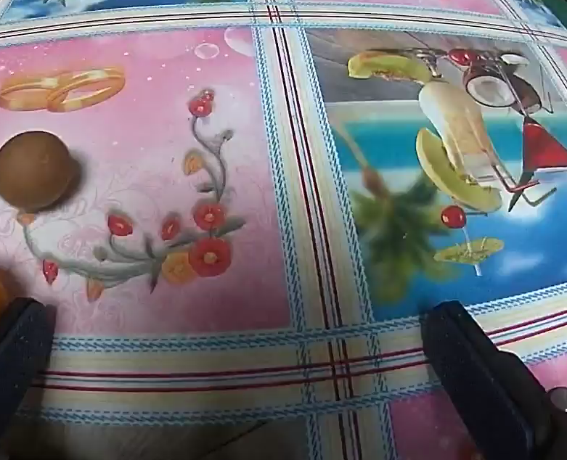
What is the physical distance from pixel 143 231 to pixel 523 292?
0.394 feet

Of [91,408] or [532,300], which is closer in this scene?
[91,408]

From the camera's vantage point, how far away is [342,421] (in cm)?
10.7

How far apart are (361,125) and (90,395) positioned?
12.3 centimetres

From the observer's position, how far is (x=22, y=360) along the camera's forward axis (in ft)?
0.290

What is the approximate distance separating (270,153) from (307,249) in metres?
0.036

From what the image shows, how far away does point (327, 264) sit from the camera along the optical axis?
0.421 ft

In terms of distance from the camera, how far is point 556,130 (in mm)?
168

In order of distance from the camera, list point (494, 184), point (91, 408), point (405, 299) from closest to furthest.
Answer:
point (91, 408), point (405, 299), point (494, 184)

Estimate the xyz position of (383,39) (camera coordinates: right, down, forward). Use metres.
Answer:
(0.046, -0.083, 0.183)

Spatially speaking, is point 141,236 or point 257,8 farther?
point 257,8

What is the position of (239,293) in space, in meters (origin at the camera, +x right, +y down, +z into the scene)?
(-0.012, 0.017, 0.121)

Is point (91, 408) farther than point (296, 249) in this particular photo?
No

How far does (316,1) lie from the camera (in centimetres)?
19.4

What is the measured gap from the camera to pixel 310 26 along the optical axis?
7.19 inches

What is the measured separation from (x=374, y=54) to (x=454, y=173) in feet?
0.211

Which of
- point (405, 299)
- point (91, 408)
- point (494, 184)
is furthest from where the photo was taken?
point (494, 184)

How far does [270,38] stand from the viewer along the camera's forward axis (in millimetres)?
175

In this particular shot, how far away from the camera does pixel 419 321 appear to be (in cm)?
12.2

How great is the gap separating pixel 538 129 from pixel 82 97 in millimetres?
186

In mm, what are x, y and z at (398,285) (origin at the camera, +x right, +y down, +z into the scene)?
(34, 17, 127)

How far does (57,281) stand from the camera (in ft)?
0.380

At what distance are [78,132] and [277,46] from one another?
0.286ft
